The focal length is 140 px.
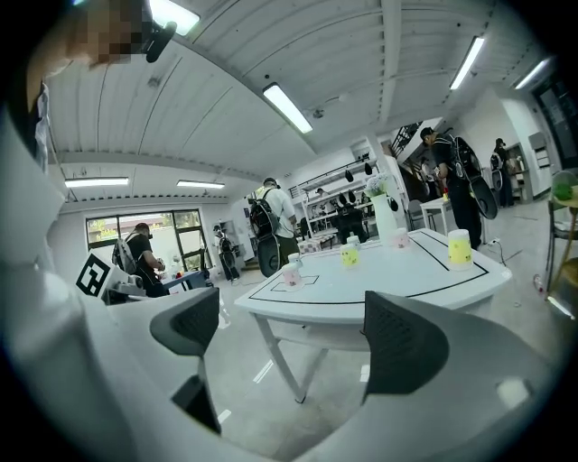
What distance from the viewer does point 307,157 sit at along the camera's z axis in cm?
366.9

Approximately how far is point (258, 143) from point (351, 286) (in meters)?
3.052

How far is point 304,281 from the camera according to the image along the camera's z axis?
0.495 metres

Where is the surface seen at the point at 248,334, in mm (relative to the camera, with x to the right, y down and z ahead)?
(-462, 1248, 1272)

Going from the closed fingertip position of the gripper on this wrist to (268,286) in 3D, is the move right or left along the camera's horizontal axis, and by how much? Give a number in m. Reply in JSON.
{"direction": "left", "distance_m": 0.081}

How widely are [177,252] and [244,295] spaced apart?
4501 mm

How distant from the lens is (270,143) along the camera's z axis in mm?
2751

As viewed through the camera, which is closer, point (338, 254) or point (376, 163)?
point (338, 254)

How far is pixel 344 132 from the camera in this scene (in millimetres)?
2943

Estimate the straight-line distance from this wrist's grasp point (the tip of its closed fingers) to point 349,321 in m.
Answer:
0.244

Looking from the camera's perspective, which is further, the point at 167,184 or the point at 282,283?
the point at 167,184

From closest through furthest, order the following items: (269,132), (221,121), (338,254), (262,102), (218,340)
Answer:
(338,254), (218,340), (262,102), (221,121), (269,132)

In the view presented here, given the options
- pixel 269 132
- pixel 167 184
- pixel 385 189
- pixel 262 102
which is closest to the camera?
pixel 385 189

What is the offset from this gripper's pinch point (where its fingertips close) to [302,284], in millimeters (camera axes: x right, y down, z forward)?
(51, 157, 347)

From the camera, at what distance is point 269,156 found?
3275 mm

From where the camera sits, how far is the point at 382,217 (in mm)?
557

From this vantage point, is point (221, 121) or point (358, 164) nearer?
point (221, 121)

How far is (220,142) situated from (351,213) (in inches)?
107.59

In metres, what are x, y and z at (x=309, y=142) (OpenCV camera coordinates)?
(0.495, -2.065, 3.094)

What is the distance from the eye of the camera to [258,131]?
2243 mm

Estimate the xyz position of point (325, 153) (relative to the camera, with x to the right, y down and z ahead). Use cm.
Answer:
(98.8, -194.4, 343.7)

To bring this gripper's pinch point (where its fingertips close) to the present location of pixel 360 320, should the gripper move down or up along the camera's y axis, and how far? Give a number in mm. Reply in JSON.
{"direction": "down", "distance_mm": 144}

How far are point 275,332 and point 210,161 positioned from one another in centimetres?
331.7

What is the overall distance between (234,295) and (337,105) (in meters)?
4.252

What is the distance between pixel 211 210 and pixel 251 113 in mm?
3860

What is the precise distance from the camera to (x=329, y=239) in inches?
89.22

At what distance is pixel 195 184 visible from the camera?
2.631m
